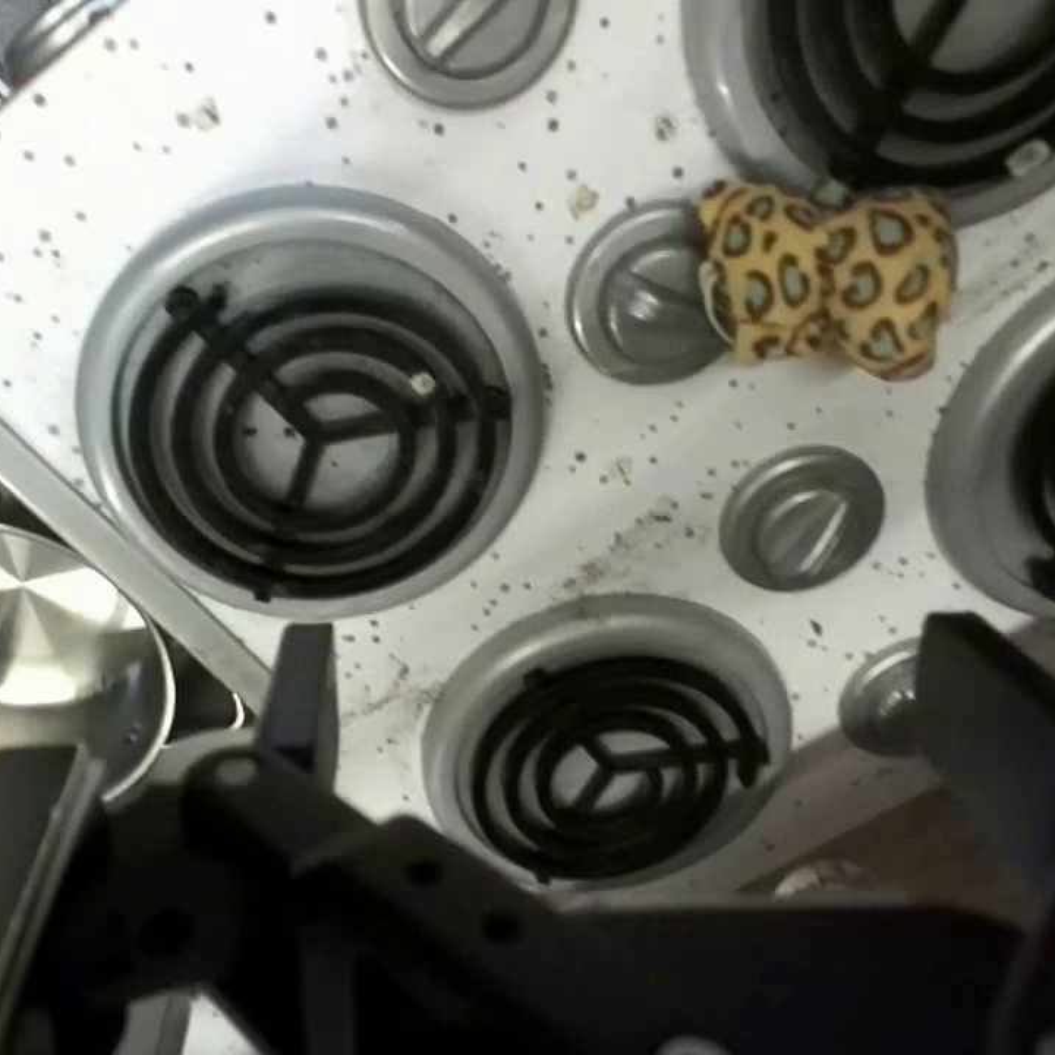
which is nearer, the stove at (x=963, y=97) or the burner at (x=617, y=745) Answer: stove
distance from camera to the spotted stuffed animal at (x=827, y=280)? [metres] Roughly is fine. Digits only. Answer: 0.28
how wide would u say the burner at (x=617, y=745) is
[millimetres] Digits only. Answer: 107
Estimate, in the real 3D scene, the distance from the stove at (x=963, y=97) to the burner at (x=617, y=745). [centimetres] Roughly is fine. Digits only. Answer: 23
